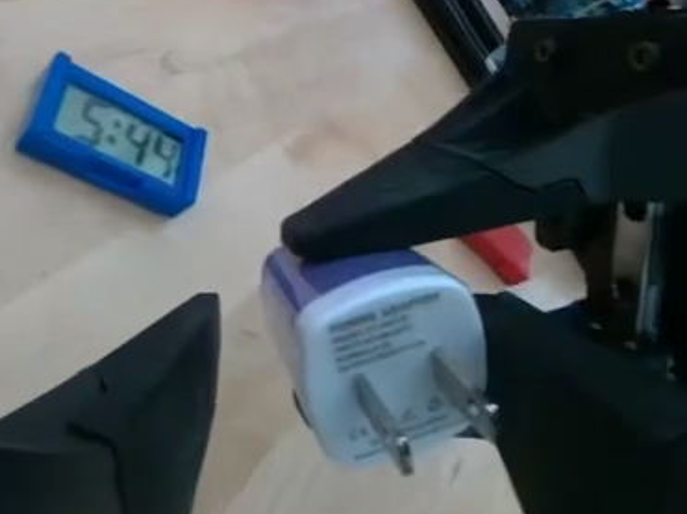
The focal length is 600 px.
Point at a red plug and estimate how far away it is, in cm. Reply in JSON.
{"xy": [500, 246], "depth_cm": 36.2}
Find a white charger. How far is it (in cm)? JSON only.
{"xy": [374, 322], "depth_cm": 8.8}
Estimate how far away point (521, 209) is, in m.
0.105
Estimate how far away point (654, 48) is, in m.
0.107
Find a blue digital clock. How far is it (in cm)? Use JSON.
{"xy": [99, 132], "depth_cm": 20.3}
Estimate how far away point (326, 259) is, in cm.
10.3
